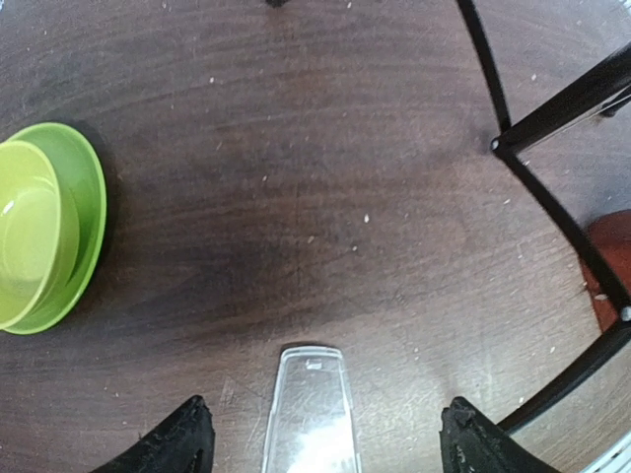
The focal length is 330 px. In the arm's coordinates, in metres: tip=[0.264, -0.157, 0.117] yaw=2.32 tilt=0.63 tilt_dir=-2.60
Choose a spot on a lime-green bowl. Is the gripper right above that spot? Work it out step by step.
Lime-green bowl: pixel (37, 211)
Where the gripper would land: (301, 364)
Offset right in the image ≈ -0.191 m
Offset up in the image ≈ 0.090 m
Image right, in the arm's axes = (cos(yaw), sin(yaw)) = (cos(2.32), sin(2.32)) = (-0.681, 0.732)
Image up, in the arm's axes = (-sin(yaw), cos(yaw)) = (-0.732, -0.681)
Move = offset right × image right + offset up × image up = -0.191 × (-0.681, 0.732) + 0.090 × (-0.732, -0.681) = (0.064, -0.201) m
New position = tip + move = (0.264, -0.157) + (0.064, -0.201) = (0.328, -0.358) m
Distance to move = √(0.064² + (-0.201)²) = 0.211 m
Lined up (within 0.02 m)? 0.211 ≥ 0.02, so no
